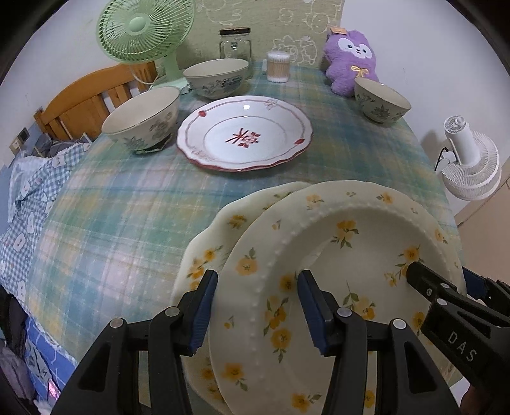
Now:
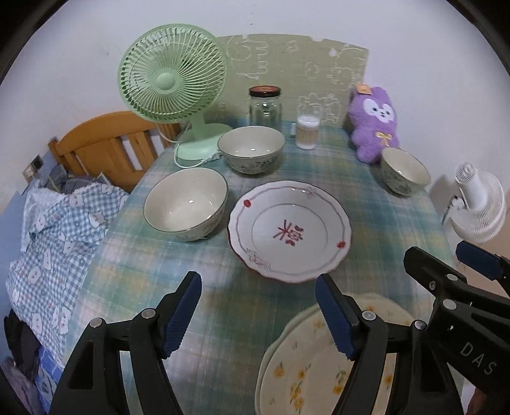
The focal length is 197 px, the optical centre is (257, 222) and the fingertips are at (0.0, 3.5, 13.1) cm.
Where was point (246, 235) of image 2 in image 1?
[196, 139]
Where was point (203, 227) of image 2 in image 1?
[149, 126]
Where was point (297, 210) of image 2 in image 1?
[255, 120]
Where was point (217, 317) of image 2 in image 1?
[154, 220]
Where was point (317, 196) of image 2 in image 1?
[277, 106]
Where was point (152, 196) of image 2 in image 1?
[112, 115]
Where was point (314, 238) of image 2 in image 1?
[271, 141]
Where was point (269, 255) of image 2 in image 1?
[217, 152]
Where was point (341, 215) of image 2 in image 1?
[302, 119]
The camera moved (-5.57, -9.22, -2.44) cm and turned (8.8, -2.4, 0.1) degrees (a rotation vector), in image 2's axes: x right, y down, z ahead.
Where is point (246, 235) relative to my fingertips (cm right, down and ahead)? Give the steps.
Match in image 1: (196, 139)
Lens distortion: too large to triangulate
Depth by eye ≈ 27.8 cm
Right of the camera = (x - centre x) × depth / focal length = (246 - 257) × 27.8 / 197 = -1.6 cm
Down from the camera = (y - centre y) × depth / focal length = (235 - 222) × 27.8 / 197 = 1.8 cm
Offset = (right, down, depth) - fingertips = (-1.6, 1.8, 27.8) - (0.0, 3.5, 13.1) = (-1.6, -1.7, 14.7) cm
Between the fingers? no
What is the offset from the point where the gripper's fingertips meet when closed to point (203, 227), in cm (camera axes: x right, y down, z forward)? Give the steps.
Match in image 1: (149, 126)
Lens distortion: too large to triangulate
Depth by eye ≈ 23.7 cm
Right of the camera = (x - centre x) × depth / focal length = (203 - 257) × 23.7 / 197 = -6.5 cm
Down from the camera = (y - centre y) × depth / focal length = (227 - 222) × 23.7 / 197 = 0.6 cm
Offset = (right, down, depth) - fingertips = (-6.5, 0.6, 23.7) - (0.0, 3.5, 13.1) = (-6.5, -2.9, 10.6) cm
Between the fingers? no
